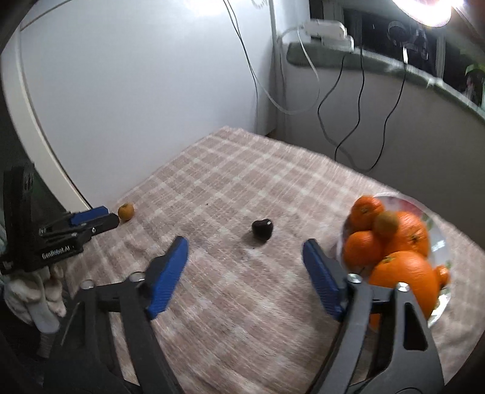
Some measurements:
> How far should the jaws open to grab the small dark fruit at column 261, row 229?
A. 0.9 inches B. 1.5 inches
A
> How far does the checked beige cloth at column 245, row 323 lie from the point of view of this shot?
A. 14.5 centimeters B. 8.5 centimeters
A
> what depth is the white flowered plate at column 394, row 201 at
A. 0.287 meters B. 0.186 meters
B
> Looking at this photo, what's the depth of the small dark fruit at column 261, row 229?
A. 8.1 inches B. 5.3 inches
A
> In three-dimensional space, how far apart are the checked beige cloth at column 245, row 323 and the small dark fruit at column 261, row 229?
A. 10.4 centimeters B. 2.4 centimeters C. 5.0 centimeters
A
